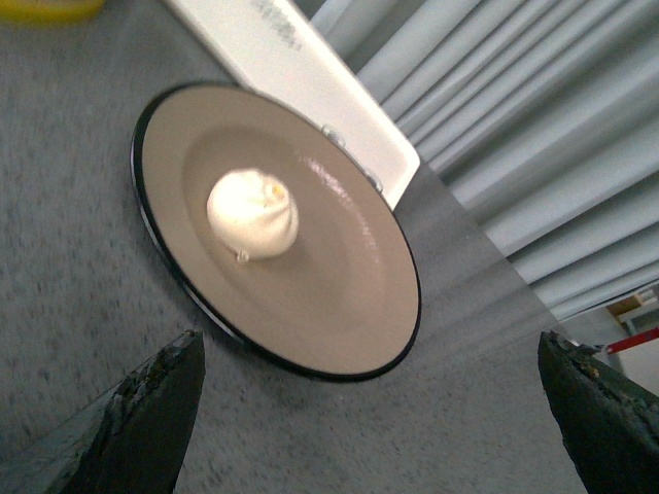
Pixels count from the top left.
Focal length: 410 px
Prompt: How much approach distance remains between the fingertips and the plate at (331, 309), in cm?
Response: 13.9

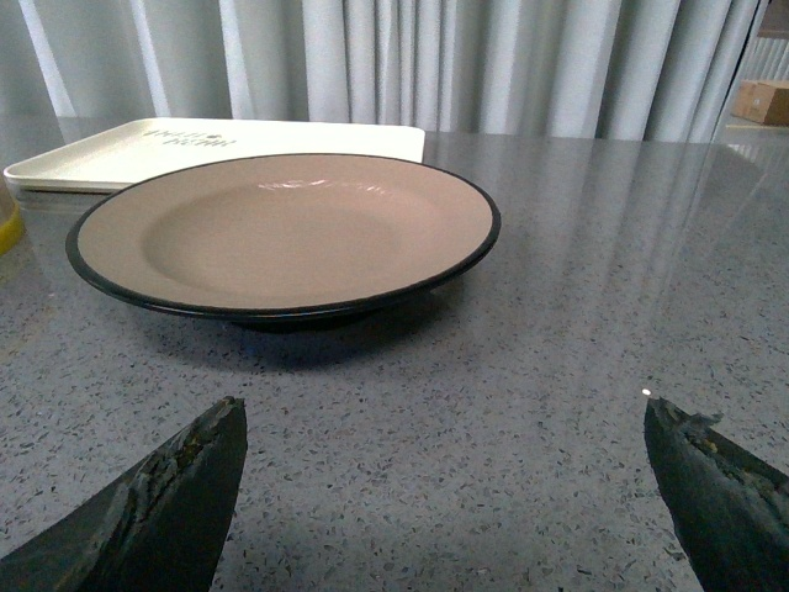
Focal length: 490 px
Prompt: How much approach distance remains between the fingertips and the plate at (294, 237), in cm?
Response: 21.0

